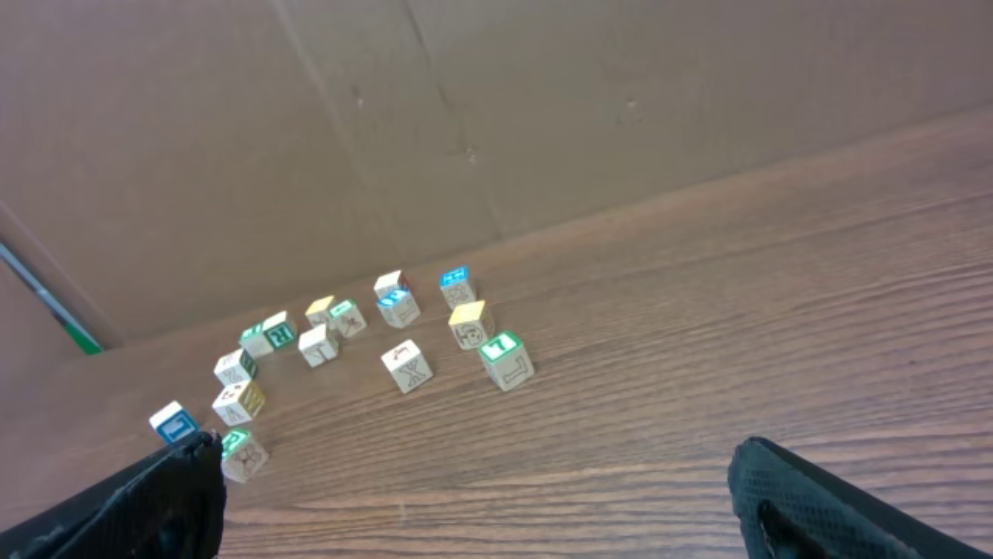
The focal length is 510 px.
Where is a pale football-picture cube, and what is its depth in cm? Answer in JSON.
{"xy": [405, 362], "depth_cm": 43.1}
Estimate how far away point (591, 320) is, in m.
0.432
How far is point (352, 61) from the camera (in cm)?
57.4
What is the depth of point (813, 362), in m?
0.308
